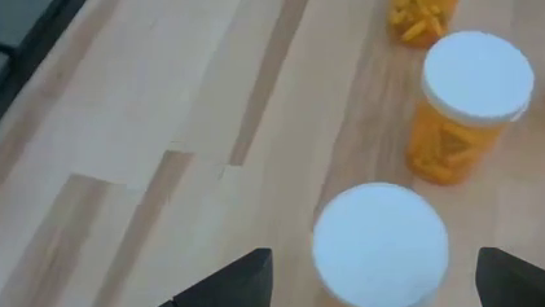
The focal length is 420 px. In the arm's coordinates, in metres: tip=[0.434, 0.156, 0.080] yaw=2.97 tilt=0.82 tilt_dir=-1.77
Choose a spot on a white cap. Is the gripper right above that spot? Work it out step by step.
White cap: pixel (381, 238)
Spot straight below the gripper: (366, 285)
Offset right in the image ≈ 0.005 m
Offset up in the image ≈ 0.015 m
Image right, in the arm's axes = (cos(yaw), sin(yaw)) = (cos(2.97), sin(2.97)) = (-0.985, 0.171)
Image up, in the arm's axes = (-sin(yaw), cos(yaw)) = (-0.171, -0.985)
Move = offset right × image right + offset up × image up = 0.005 × (-0.985, 0.171) + 0.015 × (-0.171, -0.985) = (-0.007, -0.014) m
Goal = tip + move = (0.434, 0.156) + (-0.007, -0.014) = (0.427, 0.142) m
Distance to move = √((-0.007)² + (-0.014)²) = 0.016 m
Lined up (within 0.02 m)? 0.016 < 0.02, so yes
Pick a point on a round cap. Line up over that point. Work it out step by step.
Round cap: pixel (479, 78)
Spot straight below the gripper: (366, 285)
Offset right in the image ≈ 0.047 m
Offset up in the image ≈ 0.084 m
Image right, in the arm's axes = (cos(yaw), sin(yaw)) = (cos(2.97), sin(2.97)) = (-0.985, 0.171)
Image up, in the arm's axes = (-sin(yaw), cos(yaw)) = (-0.171, -0.985)
Move = offset right × image right + offset up × image up = 0.047 × (-0.985, 0.171) + 0.084 × (-0.171, -0.985) = (-0.061, -0.075) m
Goal = tip + move = (0.434, 0.156) + (-0.061, -0.075) = (0.373, 0.081) m
Distance to move = √((-0.061)² + (-0.075)²) = 0.097 m
Lined up to begin with (within 0.02 m)? 0.097 ≥ 0.02, so no
